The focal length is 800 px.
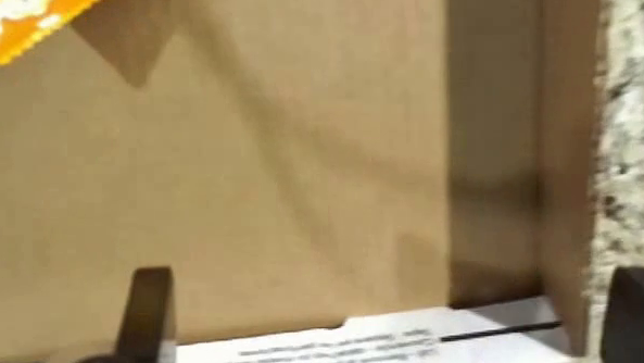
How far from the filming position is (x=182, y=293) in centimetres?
31.7

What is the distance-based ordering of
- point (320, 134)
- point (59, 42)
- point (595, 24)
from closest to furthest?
point (595, 24) < point (59, 42) < point (320, 134)

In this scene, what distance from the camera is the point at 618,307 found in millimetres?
160

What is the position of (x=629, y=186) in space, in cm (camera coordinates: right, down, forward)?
(11.5, 0.2, 31.2)

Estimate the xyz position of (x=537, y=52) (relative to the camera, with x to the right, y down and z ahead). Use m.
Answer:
(0.072, -0.044, 0.282)

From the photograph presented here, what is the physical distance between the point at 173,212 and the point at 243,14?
81 mm

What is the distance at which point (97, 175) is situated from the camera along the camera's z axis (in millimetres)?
292

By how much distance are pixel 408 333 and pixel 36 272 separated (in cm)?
15.0

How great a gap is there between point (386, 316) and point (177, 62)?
5.20 inches

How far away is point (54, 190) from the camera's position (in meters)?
0.293

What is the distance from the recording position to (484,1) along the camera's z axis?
27.3cm

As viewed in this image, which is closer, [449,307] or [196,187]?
[196,187]

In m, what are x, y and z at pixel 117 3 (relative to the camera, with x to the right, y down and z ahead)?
(-0.068, -0.059, 0.264)

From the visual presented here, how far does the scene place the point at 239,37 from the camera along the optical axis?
0.273 m

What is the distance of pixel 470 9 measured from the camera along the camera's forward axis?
274 mm

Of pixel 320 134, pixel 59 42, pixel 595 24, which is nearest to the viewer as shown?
pixel 595 24

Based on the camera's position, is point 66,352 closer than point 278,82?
No

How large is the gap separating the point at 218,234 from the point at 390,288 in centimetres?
7.2

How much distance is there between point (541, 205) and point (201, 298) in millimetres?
136

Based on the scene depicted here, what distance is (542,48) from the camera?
0.281m

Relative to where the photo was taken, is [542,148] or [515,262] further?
[515,262]

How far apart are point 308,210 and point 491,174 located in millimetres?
69

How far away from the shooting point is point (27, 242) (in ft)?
0.992
